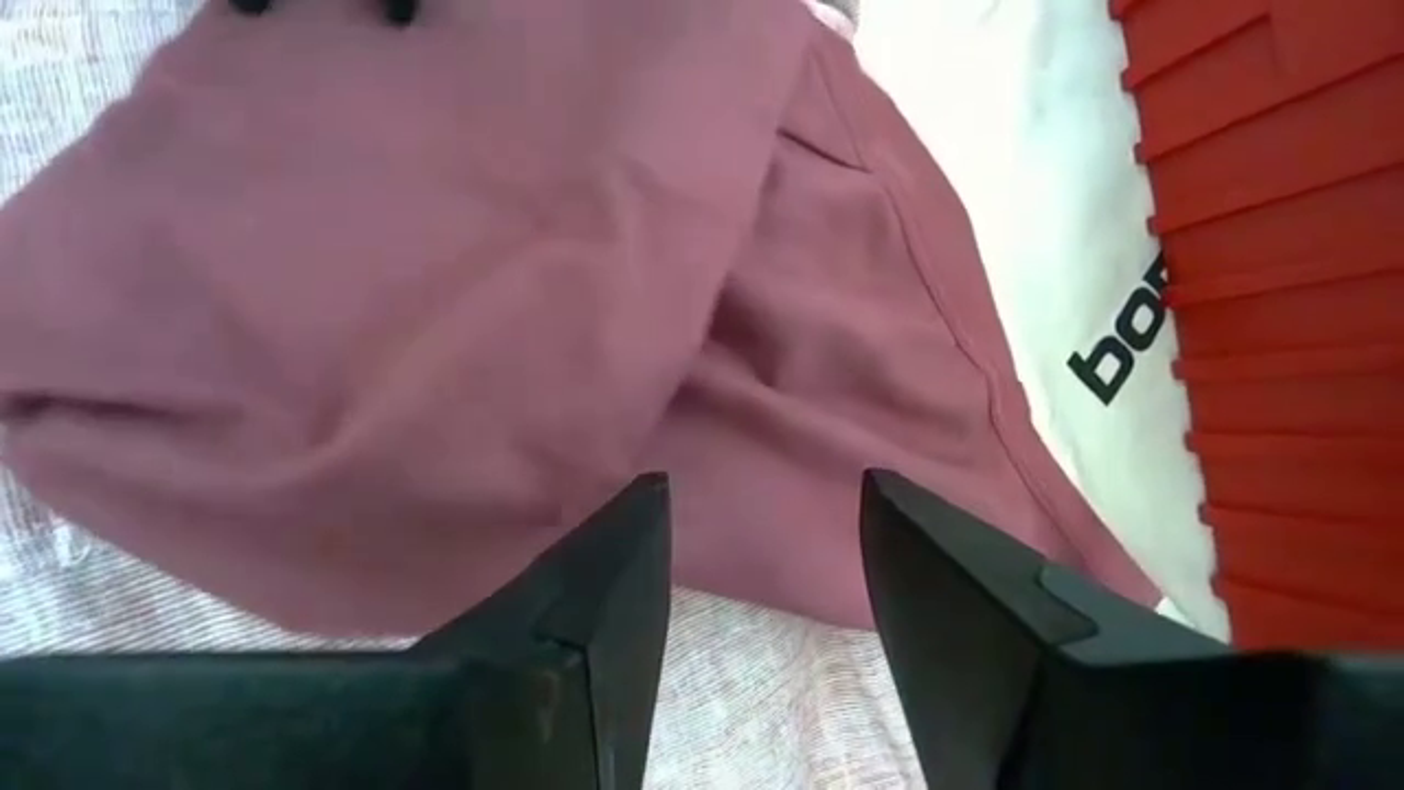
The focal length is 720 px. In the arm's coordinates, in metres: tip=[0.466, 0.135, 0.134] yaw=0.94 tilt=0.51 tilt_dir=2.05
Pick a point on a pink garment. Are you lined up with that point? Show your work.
Pink garment: at (746, 396)
Going straight down, the gripper lands at: (709, 504)
Offset right in the picture: about 0.007 m
Offset up in the picture: about 0.021 m
Picture right, in the arm's axes = (cos(yaw), sin(yaw)) = (cos(0.94), sin(0.94)) = (0.590, 0.808)
Picture up, in the arm's axes = (-sin(yaw), cos(yaw)) = (-0.808, 0.590)
Move = offset right * picture right + offset up * picture up = 0.007 * (0.590, 0.808) + 0.021 * (-0.808, 0.590) = (-0.013, 0.018) m
New position = tip + move = (0.466, 0.135) + (-0.013, 0.018) = (0.453, 0.153) m
Distance to move = sqrt((-0.013)^2 + 0.018^2) = 0.022 m
Lined up (within 0.02 m)? 0.022 >= 0.02, so no
